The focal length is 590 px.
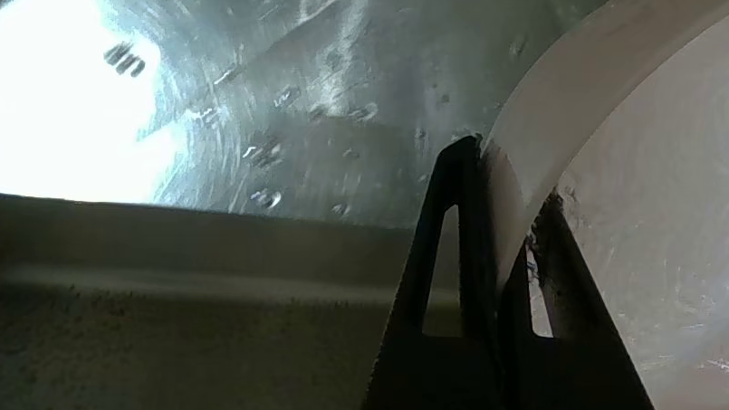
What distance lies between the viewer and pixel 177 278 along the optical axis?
355mm

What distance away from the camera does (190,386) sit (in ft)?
0.98

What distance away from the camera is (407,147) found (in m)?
0.37

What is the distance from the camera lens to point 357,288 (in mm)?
389

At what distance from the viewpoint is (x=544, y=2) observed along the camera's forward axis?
1.137ft

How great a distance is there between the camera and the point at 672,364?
0.539 ft

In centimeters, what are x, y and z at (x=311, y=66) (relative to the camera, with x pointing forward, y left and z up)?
(33.3, 2.9, 7.8)

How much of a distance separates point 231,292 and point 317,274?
0.174 ft

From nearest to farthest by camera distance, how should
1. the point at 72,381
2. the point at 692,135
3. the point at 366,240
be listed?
1. the point at 692,135
2. the point at 72,381
3. the point at 366,240

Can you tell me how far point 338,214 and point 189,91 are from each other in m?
0.11

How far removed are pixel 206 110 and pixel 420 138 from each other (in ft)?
0.42

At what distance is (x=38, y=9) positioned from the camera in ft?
0.96

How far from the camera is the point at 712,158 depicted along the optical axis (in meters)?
0.15

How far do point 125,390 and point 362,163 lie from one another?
0.571ft

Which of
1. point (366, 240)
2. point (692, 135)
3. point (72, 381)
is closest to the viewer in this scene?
point (692, 135)

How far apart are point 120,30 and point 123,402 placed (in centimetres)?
17.9

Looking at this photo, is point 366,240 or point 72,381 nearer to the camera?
point 72,381

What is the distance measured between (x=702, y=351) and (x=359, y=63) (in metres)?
0.24

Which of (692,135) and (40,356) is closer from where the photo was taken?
(692,135)

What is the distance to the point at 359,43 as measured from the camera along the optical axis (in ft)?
1.09

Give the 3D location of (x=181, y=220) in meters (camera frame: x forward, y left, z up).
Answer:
(0.347, 0.103, -0.008)

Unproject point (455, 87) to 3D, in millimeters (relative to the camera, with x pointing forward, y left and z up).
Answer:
(357, -56, 73)

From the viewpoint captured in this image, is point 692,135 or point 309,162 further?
point 309,162
